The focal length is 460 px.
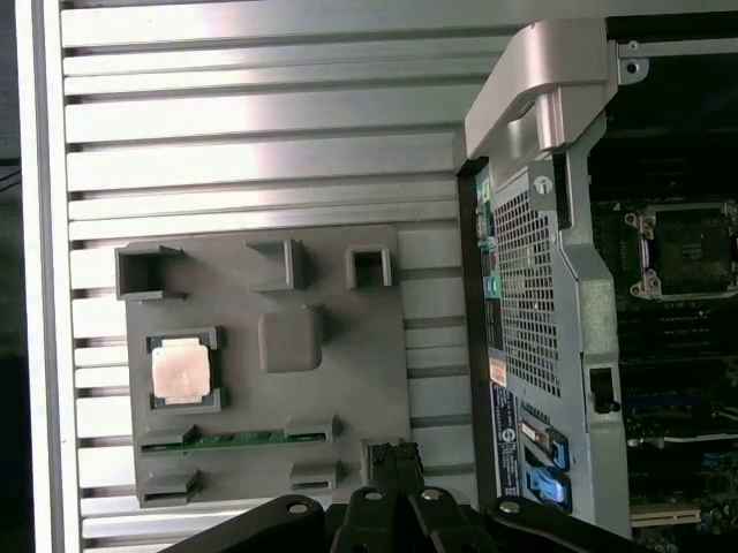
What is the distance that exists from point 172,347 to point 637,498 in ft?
1.223

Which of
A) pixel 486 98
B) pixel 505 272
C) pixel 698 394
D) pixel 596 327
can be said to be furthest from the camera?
pixel 698 394

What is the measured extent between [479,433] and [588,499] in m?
0.152

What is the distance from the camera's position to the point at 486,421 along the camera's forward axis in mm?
352

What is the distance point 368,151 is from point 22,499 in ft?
4.417

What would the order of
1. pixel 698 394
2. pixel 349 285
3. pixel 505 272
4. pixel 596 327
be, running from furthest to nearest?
pixel 698 394 → pixel 349 285 → pixel 505 272 → pixel 596 327

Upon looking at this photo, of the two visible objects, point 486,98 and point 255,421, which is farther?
point 255,421

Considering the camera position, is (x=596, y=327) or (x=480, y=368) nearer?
(x=596, y=327)

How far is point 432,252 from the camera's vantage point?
37.2 cm

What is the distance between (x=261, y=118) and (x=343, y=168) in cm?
7.9

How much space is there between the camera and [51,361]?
0.366 meters

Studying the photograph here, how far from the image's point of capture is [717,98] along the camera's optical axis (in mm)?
284

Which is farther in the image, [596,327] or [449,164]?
[449,164]

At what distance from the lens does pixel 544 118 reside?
0.213 meters

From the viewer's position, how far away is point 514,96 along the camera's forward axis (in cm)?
21.8

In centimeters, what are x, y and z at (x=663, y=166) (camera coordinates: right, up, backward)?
(23.2, 9.0, -35.4)

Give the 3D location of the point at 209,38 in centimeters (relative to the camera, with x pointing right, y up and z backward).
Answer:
(-13.0, 20.1, -37.5)

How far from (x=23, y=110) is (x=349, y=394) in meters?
0.353

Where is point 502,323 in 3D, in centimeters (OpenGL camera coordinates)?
(9.3, -2.9, -31.5)

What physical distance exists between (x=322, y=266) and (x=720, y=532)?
14.47 inches

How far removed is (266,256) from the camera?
36.4 centimetres

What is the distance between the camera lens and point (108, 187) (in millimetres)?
370

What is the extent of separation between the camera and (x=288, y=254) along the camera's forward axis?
0.325 meters
